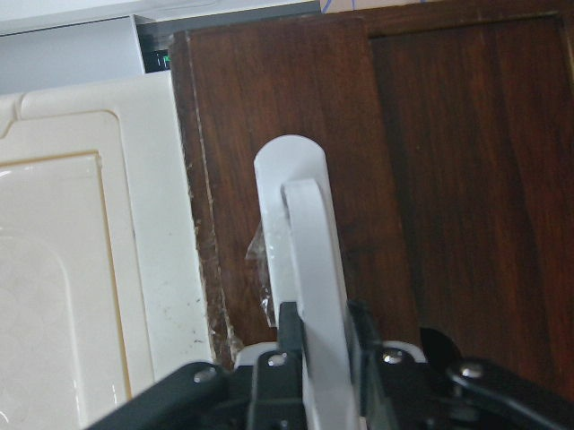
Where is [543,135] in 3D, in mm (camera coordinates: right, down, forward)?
(119, -37, 199)

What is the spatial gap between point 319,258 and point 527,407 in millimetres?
84

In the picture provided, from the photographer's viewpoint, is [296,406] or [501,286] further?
[501,286]

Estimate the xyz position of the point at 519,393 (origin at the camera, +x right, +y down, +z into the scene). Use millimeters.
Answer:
(50, 40, 93)

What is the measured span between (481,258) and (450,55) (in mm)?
98

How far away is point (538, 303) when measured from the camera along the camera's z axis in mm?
194

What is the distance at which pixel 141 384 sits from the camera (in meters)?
0.191

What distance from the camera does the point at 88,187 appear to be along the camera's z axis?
19.6 cm

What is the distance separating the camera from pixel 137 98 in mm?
200

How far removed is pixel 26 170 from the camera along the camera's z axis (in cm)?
19.6

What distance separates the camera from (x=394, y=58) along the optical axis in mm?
201

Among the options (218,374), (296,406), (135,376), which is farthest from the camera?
(135,376)

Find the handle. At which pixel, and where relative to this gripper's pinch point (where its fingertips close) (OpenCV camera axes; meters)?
[295,234], offset (-0.011, -0.031, 0.003)

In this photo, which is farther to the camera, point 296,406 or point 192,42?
point 192,42

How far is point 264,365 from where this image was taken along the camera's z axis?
0.347ft

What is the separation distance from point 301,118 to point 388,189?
0.172 ft

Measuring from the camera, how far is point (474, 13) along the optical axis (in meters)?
0.202

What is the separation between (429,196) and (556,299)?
0.076 m
